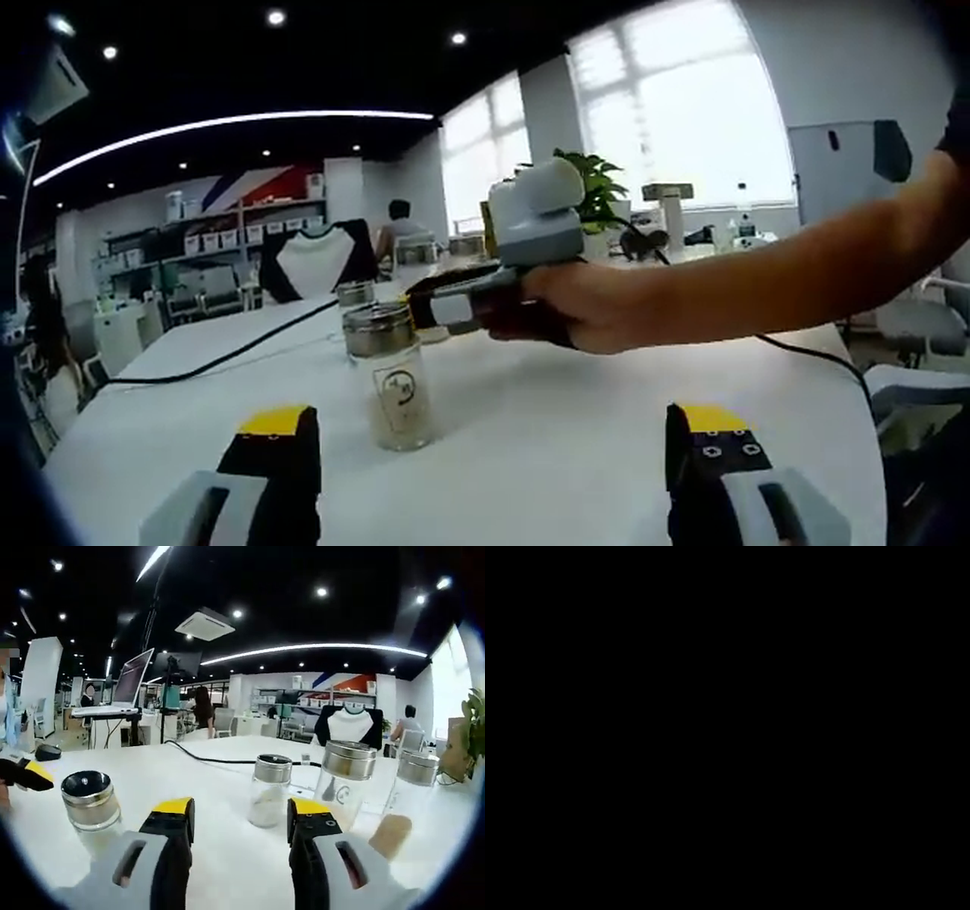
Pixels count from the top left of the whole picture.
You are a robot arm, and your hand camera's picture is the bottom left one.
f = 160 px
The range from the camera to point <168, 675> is 1.7 m.
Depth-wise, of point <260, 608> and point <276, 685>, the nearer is point <260, 608>.
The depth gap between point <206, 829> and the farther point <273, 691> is 5.1 m.
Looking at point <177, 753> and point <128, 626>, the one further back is point <128, 626>.
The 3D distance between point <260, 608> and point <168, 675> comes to 2.2 m.
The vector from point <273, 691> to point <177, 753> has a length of 5.2 m.
